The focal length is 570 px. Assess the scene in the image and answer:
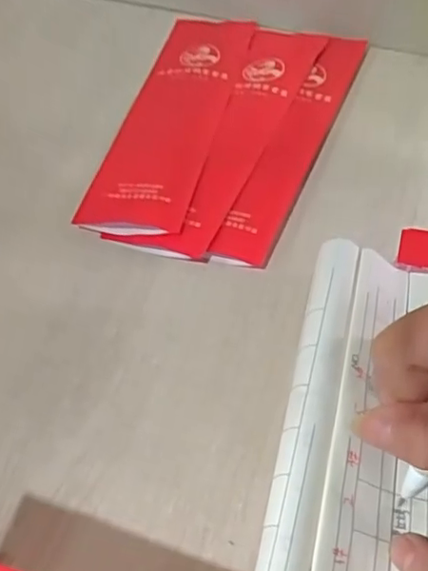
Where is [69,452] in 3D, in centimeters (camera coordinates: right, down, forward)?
(-7.6, 8.8, 29.2)

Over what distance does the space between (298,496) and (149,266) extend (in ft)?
0.680

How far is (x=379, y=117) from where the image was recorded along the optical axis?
46.4 centimetres

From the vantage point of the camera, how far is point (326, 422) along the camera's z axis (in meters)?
0.226

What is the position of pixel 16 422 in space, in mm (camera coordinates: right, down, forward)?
(-106, 75, 305)

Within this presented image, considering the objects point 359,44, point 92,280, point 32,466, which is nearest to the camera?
point 32,466

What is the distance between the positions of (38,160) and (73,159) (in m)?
0.025

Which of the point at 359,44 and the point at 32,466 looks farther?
the point at 359,44

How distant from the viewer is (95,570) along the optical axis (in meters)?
0.251

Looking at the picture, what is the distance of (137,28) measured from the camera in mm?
561

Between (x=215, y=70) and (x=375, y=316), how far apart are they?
0.311 metres

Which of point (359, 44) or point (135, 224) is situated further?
point (359, 44)

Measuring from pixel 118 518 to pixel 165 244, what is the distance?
0.591 feet

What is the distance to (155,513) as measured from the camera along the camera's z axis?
26.8 centimetres

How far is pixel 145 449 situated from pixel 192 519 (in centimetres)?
4.6

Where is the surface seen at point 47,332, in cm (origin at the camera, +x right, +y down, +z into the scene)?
(-9.9, 3.0, 34.4)

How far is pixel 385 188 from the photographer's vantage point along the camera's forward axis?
16.56 inches

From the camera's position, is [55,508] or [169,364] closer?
[55,508]

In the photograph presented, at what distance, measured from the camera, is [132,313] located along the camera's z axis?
356 millimetres

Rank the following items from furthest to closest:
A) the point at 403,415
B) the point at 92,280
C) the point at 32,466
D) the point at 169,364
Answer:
the point at 92,280 > the point at 169,364 > the point at 32,466 > the point at 403,415

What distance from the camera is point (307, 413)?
9.03 inches

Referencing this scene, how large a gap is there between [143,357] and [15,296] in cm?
9.2

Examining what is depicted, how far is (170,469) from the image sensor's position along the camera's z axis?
0.283 m
